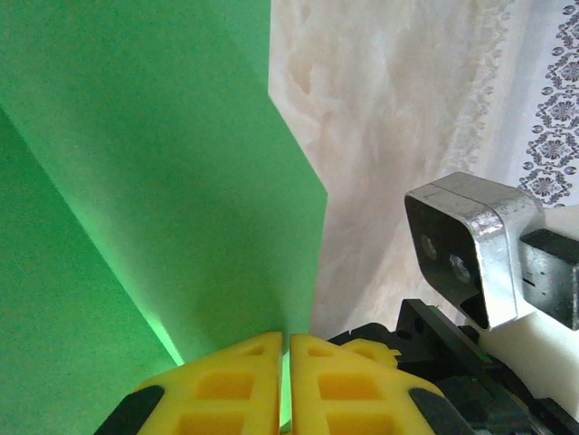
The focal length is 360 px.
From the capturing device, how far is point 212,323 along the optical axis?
0.085 meters

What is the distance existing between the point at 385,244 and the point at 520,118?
1.758ft

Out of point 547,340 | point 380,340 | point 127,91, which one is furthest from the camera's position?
point 380,340

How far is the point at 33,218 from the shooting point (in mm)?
60

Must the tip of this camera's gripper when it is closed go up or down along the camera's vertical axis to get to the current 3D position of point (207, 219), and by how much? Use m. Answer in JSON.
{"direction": "up", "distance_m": 0.034}

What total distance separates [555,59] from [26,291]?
73.9cm

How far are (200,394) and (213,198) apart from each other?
3.8 centimetres

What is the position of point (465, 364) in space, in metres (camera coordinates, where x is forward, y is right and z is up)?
(0.125, 0.065, -0.051)

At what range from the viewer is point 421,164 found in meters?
0.236

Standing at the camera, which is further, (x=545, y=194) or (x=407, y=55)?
(x=545, y=194)

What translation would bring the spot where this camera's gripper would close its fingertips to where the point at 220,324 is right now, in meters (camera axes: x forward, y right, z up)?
(-0.007, -0.016, 0.009)

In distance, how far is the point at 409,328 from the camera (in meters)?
0.158

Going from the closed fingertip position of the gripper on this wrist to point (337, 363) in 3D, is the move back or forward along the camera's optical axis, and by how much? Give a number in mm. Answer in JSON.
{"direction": "back", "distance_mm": 21}

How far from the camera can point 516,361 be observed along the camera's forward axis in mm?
126

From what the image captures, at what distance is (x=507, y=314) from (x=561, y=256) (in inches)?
1.08

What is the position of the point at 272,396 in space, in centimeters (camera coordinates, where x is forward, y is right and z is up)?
(6.1, -0.2, -3.0)

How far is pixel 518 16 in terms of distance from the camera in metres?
0.584

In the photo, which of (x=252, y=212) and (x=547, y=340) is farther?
(x=547, y=340)

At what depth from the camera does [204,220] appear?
0.076 m

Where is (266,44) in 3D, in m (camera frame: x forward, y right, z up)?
(0.091, -0.004, 0.045)

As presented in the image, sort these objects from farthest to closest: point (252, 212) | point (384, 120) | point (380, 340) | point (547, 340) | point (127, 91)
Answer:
point (384, 120) → point (380, 340) → point (547, 340) → point (252, 212) → point (127, 91)

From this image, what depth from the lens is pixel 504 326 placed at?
0.127m

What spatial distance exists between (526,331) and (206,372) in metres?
0.107

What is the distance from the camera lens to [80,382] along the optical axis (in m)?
0.073

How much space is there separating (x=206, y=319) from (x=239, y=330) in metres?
0.011

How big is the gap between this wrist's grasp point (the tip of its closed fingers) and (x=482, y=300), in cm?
6.2

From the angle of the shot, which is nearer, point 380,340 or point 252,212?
point 252,212
